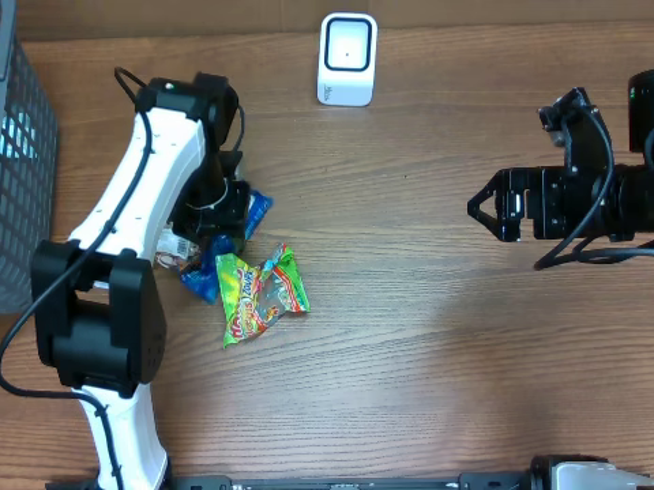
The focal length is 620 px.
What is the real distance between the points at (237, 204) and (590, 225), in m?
0.396
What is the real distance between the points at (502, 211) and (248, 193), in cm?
32.1
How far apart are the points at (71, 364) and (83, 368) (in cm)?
1.1
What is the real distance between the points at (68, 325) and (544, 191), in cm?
42.4
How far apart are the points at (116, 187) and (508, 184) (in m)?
0.349
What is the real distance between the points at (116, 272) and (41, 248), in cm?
6.6
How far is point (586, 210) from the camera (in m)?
0.538
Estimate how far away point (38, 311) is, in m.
0.500
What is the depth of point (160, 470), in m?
0.681
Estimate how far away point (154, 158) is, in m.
0.557
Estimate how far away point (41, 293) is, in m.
0.492
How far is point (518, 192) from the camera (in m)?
0.569
